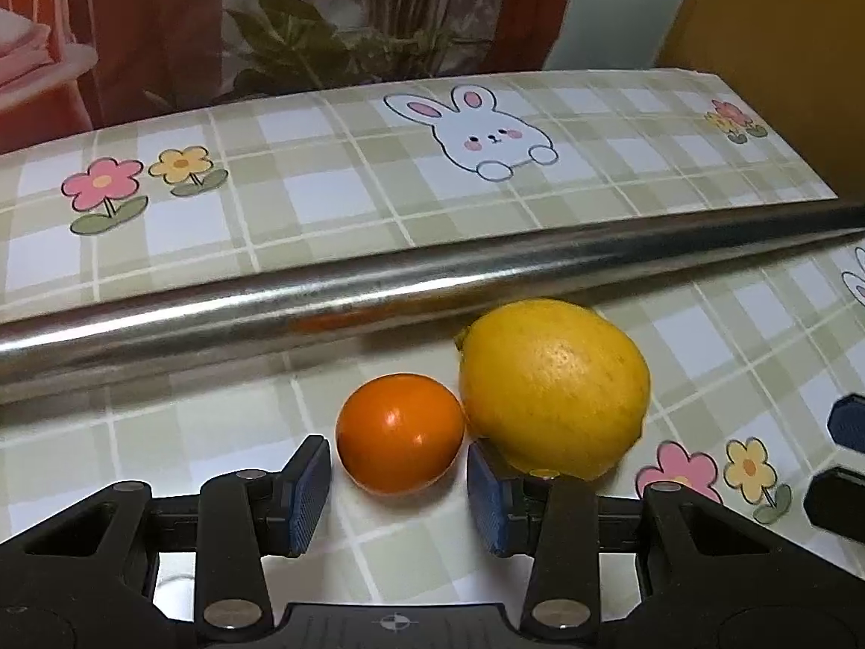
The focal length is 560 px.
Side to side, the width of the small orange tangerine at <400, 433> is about 1.5 inches.
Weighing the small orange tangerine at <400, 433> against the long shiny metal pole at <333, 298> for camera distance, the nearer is the small orange tangerine.
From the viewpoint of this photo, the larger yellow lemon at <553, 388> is 6.0 inches away.
